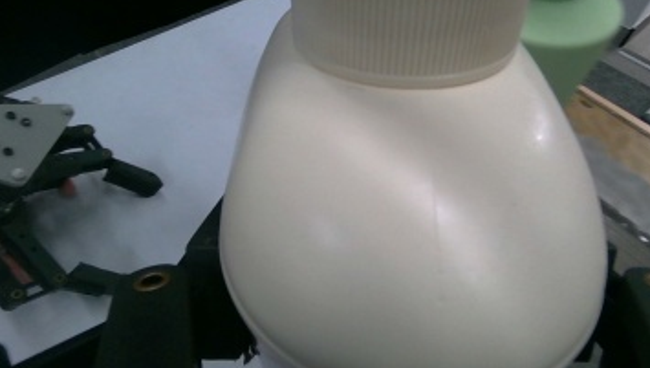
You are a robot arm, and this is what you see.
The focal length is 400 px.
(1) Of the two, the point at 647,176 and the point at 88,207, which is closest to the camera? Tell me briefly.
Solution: Should be the point at 647,176.
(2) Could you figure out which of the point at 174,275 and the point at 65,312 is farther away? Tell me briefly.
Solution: The point at 65,312, I'd say.
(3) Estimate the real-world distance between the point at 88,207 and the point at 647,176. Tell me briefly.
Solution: Straight line: 44.3 centimetres.
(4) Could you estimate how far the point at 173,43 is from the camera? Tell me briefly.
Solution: Approximately 45.5 centimetres.
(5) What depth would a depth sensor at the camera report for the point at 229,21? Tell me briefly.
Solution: Somewhere near 47.8 centimetres.
